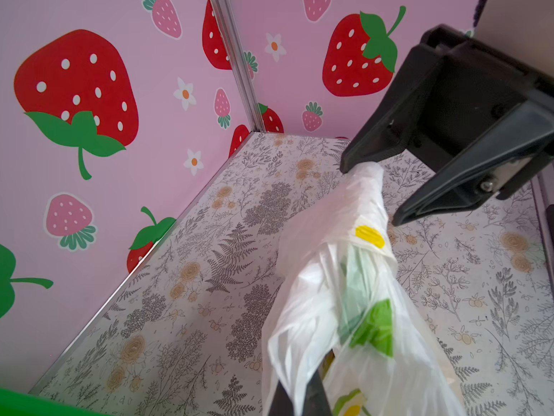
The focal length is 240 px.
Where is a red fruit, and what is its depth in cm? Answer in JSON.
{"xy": [359, 63], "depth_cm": 57.3}
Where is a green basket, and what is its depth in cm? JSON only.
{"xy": [34, 411], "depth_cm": 27.8}
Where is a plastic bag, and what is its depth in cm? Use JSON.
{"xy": [343, 305], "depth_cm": 8.7}
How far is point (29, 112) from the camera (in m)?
0.353
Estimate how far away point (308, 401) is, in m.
0.067
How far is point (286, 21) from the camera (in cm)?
57.4
